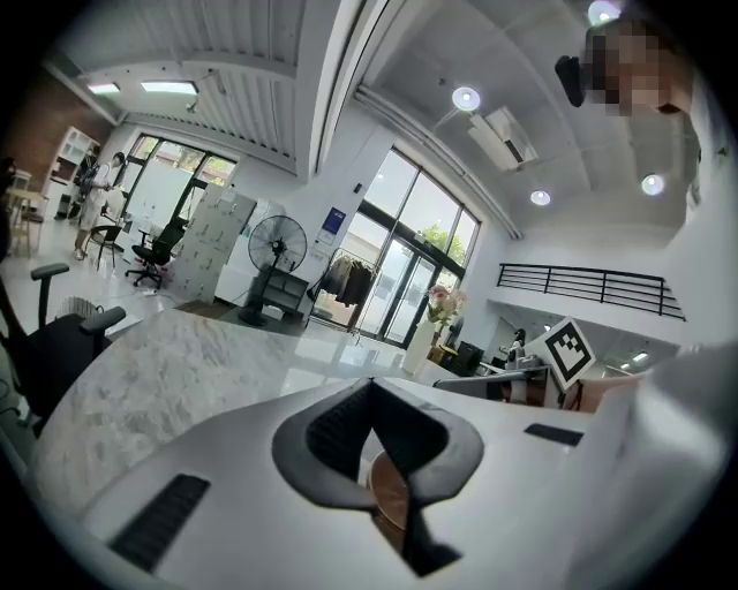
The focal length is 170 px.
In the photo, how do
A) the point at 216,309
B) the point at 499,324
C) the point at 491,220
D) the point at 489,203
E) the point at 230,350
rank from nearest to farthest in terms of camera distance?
1. the point at 230,350
2. the point at 216,309
3. the point at 489,203
4. the point at 491,220
5. the point at 499,324

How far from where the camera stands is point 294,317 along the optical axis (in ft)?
9.502

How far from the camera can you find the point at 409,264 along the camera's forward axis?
4.043 meters

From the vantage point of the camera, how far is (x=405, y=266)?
402.2cm

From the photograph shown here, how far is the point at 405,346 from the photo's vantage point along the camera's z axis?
432.5 cm

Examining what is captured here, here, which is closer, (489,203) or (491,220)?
(489,203)

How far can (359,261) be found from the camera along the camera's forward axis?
3.259 meters

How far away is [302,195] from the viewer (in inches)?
108.08

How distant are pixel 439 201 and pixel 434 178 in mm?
623

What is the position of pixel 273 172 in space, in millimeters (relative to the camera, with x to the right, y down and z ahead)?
(-1661, -2156, 2495)

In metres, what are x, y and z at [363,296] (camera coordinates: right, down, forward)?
(-0.078, 0.054, 3.263)

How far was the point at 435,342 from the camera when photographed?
13.498 ft

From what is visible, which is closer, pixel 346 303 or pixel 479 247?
pixel 346 303

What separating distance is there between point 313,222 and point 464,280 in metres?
4.088

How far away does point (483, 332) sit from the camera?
486.5 cm

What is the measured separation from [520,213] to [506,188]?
113.8cm

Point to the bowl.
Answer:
(392, 501)

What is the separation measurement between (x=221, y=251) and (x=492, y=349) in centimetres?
768.0
